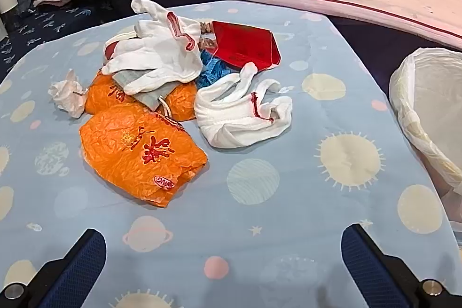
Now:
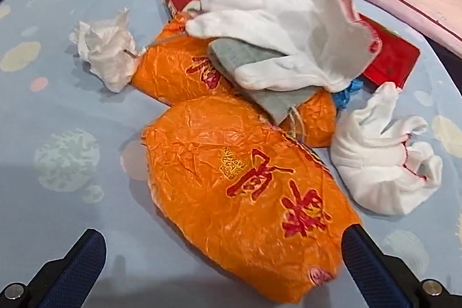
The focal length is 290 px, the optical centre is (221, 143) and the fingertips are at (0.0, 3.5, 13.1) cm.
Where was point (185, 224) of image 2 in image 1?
[100, 169]
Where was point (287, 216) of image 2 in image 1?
[144, 152]
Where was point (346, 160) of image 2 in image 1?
[203, 121]
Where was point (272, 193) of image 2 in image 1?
[140, 144]
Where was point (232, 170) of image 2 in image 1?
[128, 140]
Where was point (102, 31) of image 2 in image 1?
[57, 84]
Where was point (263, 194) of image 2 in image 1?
[136, 146]
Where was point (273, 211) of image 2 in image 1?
[138, 152]
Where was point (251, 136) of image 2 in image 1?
[138, 120]
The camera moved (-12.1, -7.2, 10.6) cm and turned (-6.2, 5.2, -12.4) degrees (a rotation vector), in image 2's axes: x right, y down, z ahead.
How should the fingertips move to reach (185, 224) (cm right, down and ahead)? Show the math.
Same point in image 1: (100, 169)
Lens distortion: too large to triangulate
Depth ≈ 14.1 cm
Right of the camera = (x - centre x) * depth / focal length = (185 - 221) * 14.1 / 290 = -1.8 cm
Down from the camera = (y - centre y) * depth / focal length = (224 - 143) * 14.1 / 290 = 3.9 cm
From the fingertips = (right, down, depth) - fingertips = (-1.8, 3.9, 14.1) - (0.0, 3.5, 13.1) = (-1.8, 0.4, 1.0) cm
If I closed now, would that point be between the fingertips? maybe
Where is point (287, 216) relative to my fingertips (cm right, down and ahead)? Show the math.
Same point in image 1: (144, 152)
Lens distortion: small
With the camera's turn undone = (144, 152) rotated by (6.2, -5.2, 12.4) degrees = (118, 100)
Parallax in x = 118 - 287 = -169 px
Pixels from centre = 118 - 221 = -103 px
Depth = (focal length * move right - pixels from centre * move ahead) / parallax = (290 * (-12.1) - (-103) * 10.6) / (-169) = (-3509 - (-1091.8)) / (-169) = -2417.2 / (-169) = 14.3 cm
Right of the camera ≈ 3.4 cm
Down from the camera ≈ 3.7 cm
From the fingertips = (right, down, depth) - fingertips = (3.4, 3.7, 14.3) - (0.0, 3.5, 13.1) = (3.4, 0.2, 1.2) cm
If I closed now, would that point be between the fingertips? maybe
